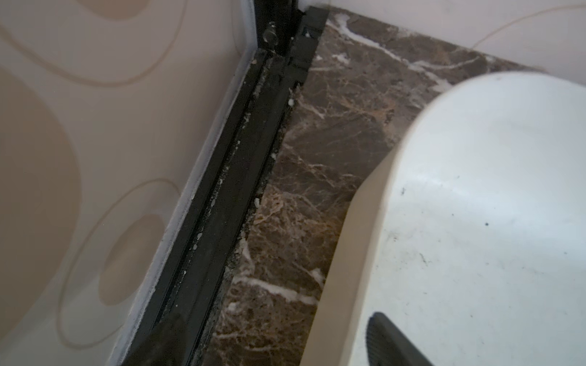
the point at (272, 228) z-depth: 15 cm
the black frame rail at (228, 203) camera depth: 19 cm
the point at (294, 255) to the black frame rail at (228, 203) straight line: 8 cm
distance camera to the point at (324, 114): 17 cm
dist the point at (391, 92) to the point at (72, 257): 20 cm
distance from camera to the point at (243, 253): 14 cm
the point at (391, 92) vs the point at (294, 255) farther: The point at (391, 92)
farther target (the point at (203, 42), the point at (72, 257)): The point at (203, 42)
